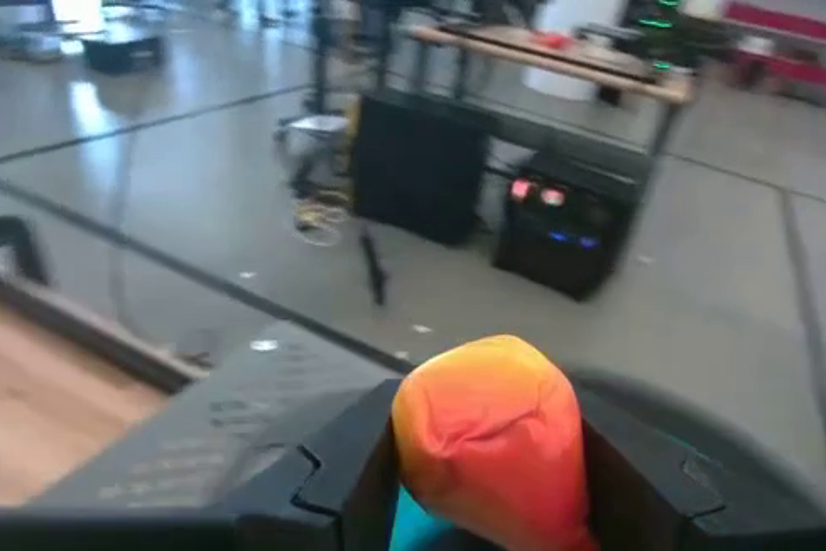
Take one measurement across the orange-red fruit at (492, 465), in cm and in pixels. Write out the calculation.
Actual span ~ 3.1 cm
Edge pixels: (480, 341), (500, 543)
Apparent span = sqrt((500 - 480)**2 + (543 - 341)**2) = 203 px
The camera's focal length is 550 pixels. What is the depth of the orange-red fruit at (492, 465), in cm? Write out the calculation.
Distance = focal length * actual span / apparent span = 550 * 3.1 / 203 = 8.4 cm
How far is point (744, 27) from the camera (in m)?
4.908
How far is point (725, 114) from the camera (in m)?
5.003
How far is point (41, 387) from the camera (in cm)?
47.5
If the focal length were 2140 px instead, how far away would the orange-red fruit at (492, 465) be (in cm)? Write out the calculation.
Distance = focal length * actual span / apparent span = 2140 * 3.1 / 203 = 32.7 cm
